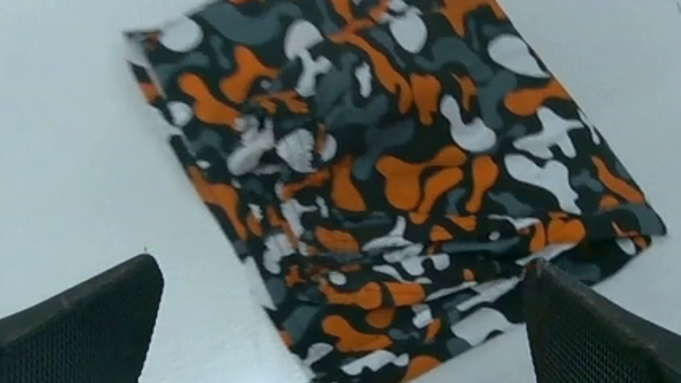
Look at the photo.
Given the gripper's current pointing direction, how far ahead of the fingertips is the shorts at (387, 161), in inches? 8.7 inches
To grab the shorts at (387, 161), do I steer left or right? right
